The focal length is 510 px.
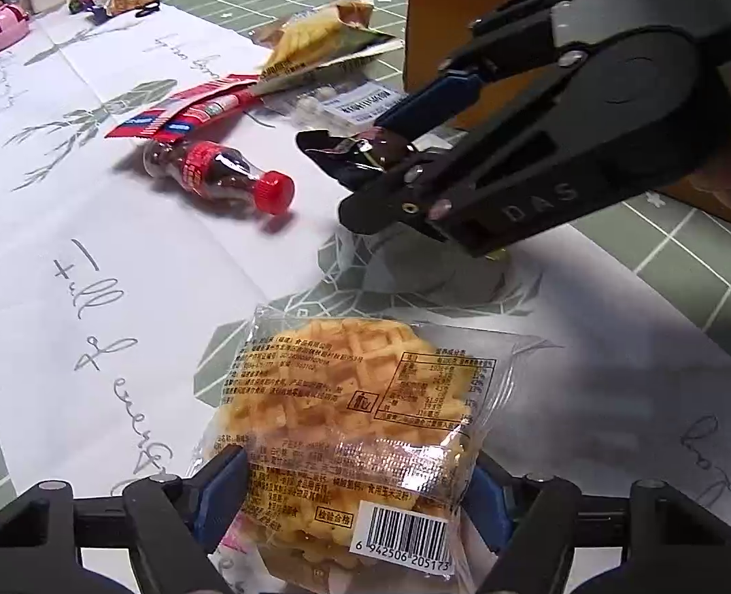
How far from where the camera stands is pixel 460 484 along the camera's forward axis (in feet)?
0.389

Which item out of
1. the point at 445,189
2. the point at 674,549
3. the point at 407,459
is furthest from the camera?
the point at 445,189

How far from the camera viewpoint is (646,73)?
0.329 ft

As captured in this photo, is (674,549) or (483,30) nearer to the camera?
(674,549)

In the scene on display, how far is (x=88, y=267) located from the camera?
0.809 feet

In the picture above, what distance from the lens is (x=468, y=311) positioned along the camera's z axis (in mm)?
223

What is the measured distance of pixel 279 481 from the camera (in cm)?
13.3

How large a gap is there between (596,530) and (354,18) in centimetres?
36.7

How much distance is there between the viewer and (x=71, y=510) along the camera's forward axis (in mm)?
75

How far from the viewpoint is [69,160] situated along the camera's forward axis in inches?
12.53

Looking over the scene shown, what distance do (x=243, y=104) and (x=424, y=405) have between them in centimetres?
27.3

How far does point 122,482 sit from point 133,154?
0.763 ft

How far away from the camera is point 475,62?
0.190 metres

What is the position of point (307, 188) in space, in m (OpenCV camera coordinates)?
(-0.032, -0.061, 0.281)

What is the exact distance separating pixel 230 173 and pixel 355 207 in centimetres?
9.9

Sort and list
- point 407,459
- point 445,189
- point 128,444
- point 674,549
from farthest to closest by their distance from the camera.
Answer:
1. point 128,444
2. point 445,189
3. point 407,459
4. point 674,549

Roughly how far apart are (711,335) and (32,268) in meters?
0.371

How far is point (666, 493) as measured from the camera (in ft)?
0.266

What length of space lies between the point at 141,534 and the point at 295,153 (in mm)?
266

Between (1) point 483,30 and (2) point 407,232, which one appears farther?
(2) point 407,232

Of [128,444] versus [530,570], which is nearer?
[530,570]

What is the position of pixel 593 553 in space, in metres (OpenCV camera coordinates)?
(0.080, 0.087, 0.146)

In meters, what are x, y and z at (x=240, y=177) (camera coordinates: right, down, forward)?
(-0.065, -0.063, 0.257)
